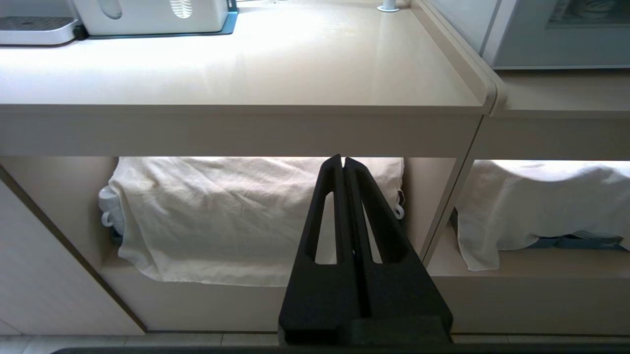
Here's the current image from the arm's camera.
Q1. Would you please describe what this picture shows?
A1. A black gripper points toward a cream-coloured counter with pale cloths draped over items in the open shelves below and a few objects partly visible on top.

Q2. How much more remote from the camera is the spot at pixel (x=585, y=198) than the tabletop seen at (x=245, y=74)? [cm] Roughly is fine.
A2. 22 cm

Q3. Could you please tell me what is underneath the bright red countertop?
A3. The countertop is cream, not red; cloth-covered items are underneath.

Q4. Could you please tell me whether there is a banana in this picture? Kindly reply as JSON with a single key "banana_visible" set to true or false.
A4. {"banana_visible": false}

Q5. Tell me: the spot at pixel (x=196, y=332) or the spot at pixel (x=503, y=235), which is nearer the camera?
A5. The spot at pixel (x=503, y=235)

